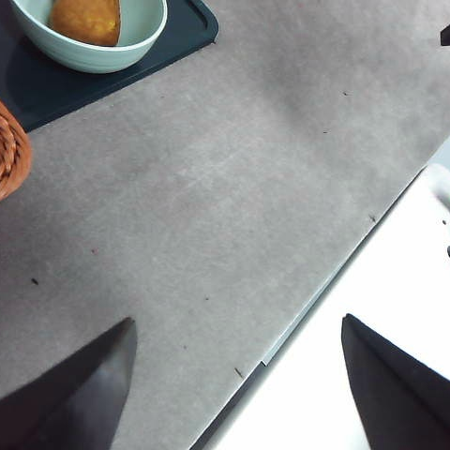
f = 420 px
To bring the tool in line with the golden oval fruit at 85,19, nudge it left.
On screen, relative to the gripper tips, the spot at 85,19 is higher.
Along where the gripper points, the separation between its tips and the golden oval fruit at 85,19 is 26 cm.
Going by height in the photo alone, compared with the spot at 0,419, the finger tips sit higher.
